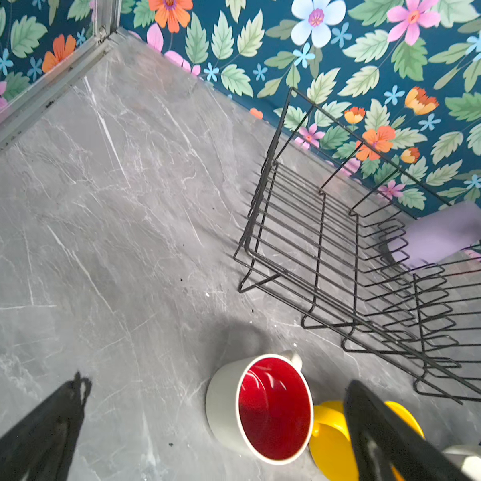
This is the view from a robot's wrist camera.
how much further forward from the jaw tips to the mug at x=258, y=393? Around 0.15 m to go.
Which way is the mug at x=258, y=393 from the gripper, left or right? Right, as far as I can tell.
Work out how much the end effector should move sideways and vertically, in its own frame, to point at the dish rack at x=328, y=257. Shift 0.21 m to the right and 0.15 m down.
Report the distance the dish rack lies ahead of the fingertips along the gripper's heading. Approximately 0.35 m.
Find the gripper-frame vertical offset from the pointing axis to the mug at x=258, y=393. The up/down move of the end effector in its own frame that lines it up with the mug at x=258, y=393 is 0.21 m down.
